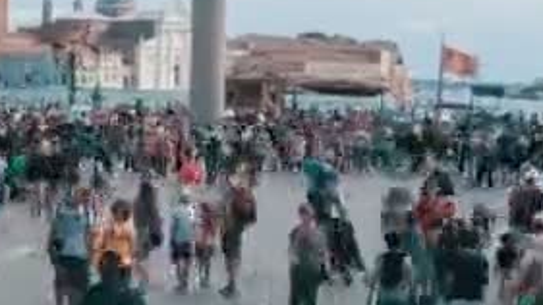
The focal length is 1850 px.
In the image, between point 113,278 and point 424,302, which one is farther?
point 424,302

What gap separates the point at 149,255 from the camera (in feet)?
68.7

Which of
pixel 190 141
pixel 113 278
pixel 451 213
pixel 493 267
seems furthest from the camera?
pixel 190 141

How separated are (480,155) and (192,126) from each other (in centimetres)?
724

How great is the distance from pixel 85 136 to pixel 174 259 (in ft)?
61.3

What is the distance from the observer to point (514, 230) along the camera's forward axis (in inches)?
684

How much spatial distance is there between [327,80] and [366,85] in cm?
129

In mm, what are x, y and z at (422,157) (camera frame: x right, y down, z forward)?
(3483, 111, 42771)

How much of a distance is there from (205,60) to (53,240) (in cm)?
2689

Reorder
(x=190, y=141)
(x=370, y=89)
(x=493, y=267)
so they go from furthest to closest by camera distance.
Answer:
(x=370, y=89) → (x=190, y=141) → (x=493, y=267)

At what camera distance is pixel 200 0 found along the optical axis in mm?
42231

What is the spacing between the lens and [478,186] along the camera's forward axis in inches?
1492

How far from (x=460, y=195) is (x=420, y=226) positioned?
17.4m

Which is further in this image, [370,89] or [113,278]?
[370,89]

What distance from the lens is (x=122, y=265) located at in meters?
10.4

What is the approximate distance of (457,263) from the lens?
45.5 ft

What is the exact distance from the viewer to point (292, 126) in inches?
1794

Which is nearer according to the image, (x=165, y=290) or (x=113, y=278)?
(x=113, y=278)

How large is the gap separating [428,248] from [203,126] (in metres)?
25.9

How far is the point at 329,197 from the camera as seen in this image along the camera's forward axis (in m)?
20.0

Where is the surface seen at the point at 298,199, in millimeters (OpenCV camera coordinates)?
(478, 836, 32709)

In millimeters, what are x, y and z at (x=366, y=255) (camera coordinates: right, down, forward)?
(1163, 1270, 22744)

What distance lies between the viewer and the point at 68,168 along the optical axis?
27.2m
